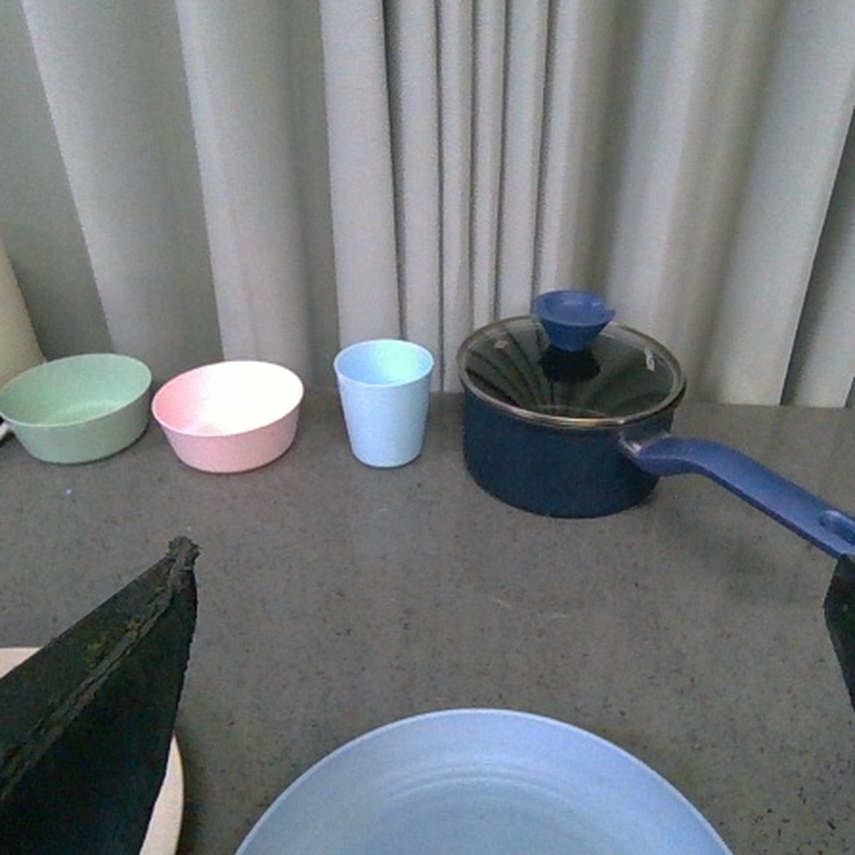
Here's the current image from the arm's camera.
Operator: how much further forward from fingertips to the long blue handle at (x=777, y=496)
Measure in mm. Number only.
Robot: 273
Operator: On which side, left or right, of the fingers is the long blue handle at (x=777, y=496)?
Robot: right
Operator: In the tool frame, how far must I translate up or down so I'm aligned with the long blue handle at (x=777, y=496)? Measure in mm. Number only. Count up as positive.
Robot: -191
